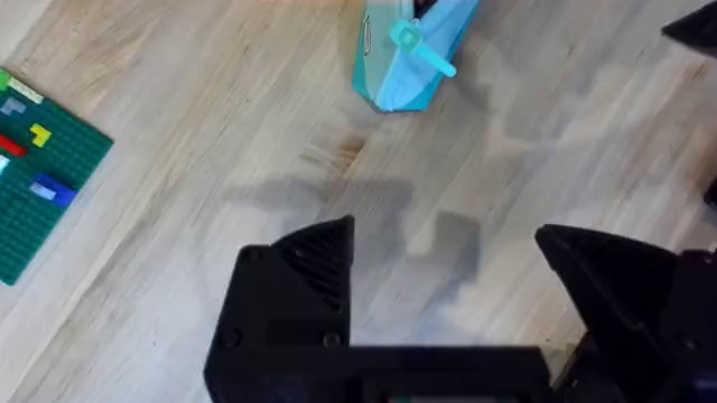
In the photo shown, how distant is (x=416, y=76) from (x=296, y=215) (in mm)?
168

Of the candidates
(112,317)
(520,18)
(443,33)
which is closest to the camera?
(443,33)

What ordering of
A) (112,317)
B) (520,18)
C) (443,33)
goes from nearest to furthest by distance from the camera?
(443,33), (112,317), (520,18)

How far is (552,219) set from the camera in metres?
0.41

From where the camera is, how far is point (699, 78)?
16.72 inches

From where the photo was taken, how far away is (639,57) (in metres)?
0.42

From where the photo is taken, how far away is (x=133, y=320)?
0.38 m

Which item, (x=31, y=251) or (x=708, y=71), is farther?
(x=708, y=71)

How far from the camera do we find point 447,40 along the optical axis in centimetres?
36.8

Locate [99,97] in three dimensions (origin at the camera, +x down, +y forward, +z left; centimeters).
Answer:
(-10.2, 38.5, 24.2)

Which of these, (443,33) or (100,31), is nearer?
(443,33)

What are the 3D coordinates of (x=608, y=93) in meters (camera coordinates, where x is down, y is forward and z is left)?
(-0.115, 0.418, -0.260)

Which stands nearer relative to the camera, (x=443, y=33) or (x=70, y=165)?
(x=443, y=33)

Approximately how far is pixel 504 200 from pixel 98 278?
393mm

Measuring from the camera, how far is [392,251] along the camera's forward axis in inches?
15.53

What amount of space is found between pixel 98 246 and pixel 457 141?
1.168 feet

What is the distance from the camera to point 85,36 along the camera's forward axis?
388mm

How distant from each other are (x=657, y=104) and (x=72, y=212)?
1.922 feet

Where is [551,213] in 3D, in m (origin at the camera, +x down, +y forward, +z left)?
(0.007, 0.407, -0.196)

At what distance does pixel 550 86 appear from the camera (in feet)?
1.36

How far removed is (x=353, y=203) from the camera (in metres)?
0.40

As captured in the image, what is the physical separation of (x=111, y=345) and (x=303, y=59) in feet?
1.06

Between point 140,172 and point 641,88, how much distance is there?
0.51 metres
